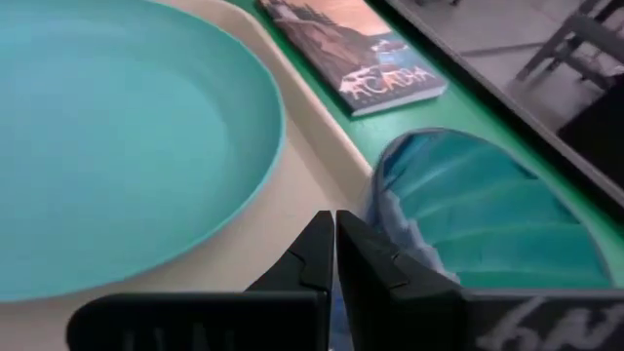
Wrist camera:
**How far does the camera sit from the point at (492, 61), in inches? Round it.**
100 inches

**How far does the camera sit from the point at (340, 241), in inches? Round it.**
4 inches

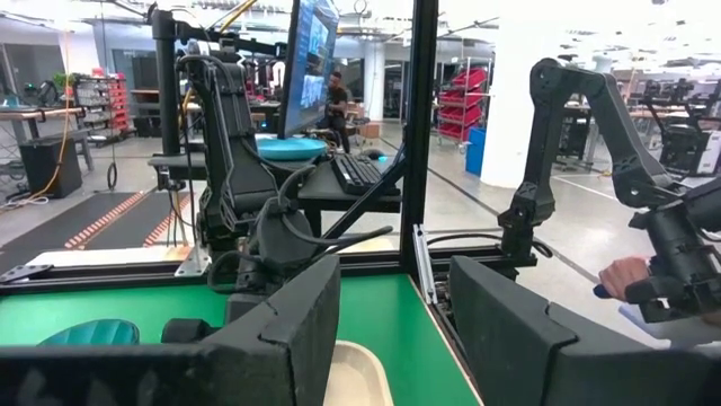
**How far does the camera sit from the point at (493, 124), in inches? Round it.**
173 inches

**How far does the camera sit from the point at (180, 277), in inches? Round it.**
27 inches

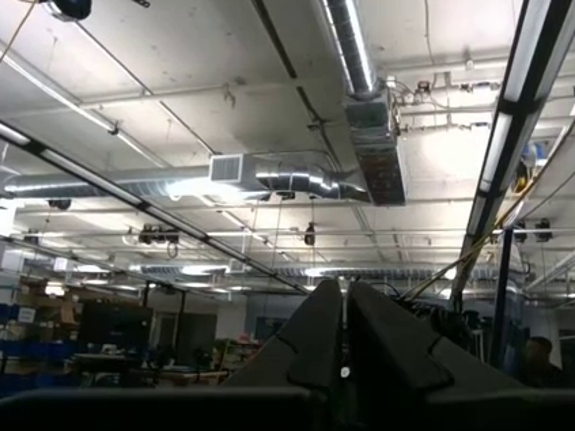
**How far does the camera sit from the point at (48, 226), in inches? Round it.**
186 inches

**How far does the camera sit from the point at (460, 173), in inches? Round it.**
128 inches

